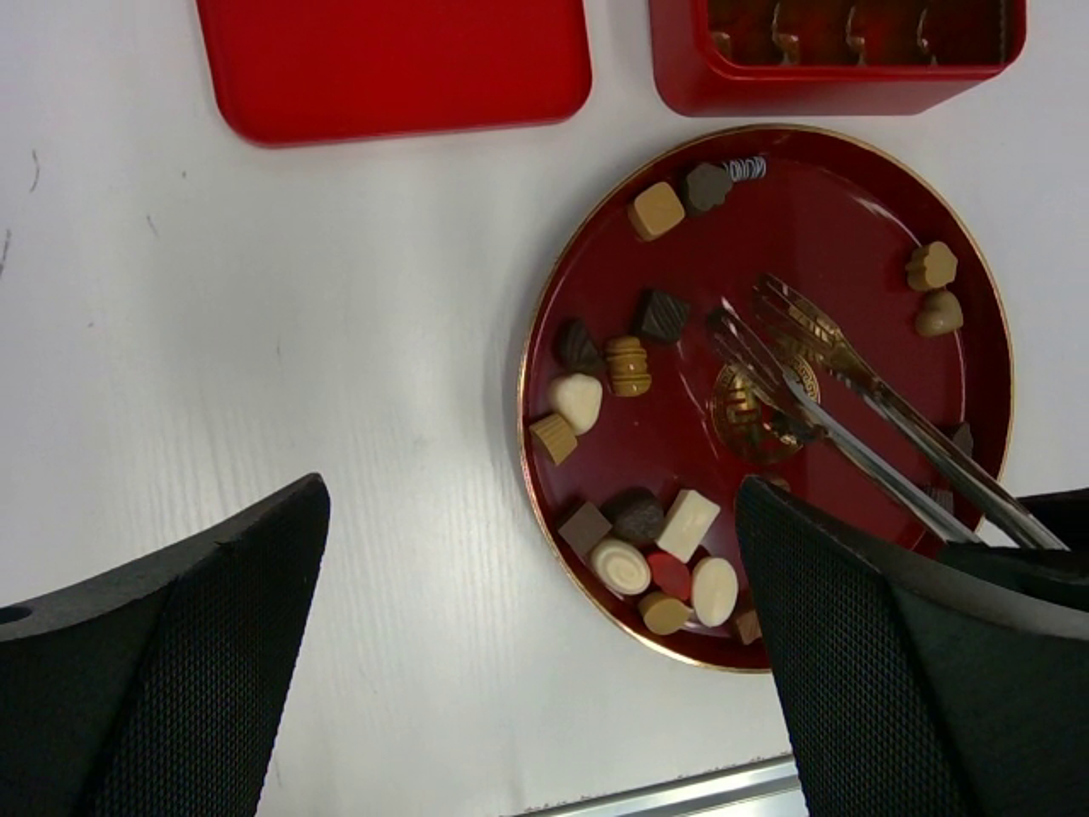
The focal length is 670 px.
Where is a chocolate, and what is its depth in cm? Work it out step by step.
Location: (664, 314)
Opposite edges: (653, 340), (668, 295)
Span in pixels = sqrt((668 - 653)^2 + (340 - 295)^2) = 47 px
Actual span: about 2.6 cm
Depth = focal length * actual span / span in pixels = 670 * 2.6 / 47 = 37.1 cm
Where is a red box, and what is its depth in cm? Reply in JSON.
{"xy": [698, 80], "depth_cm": 33.0}
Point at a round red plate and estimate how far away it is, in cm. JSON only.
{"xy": [834, 222], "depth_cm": 38.8}
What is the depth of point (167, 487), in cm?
32.7
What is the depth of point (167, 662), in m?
0.085
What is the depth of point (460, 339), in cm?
35.2
